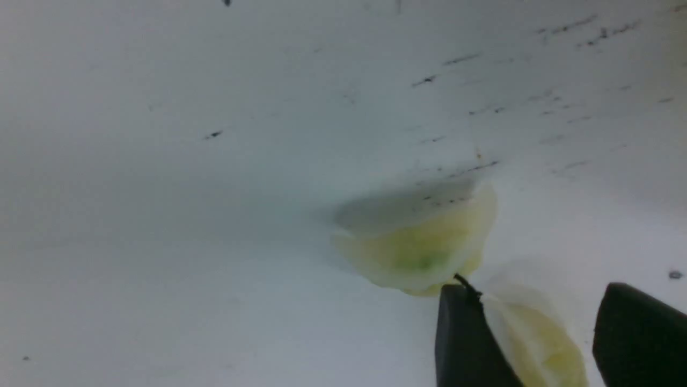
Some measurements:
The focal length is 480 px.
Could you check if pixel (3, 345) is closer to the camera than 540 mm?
yes
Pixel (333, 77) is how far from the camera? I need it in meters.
0.170
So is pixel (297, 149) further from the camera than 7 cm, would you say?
yes
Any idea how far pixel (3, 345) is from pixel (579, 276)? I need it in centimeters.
25.1
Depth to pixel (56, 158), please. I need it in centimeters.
19.5
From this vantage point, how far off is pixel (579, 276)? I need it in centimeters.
17.6
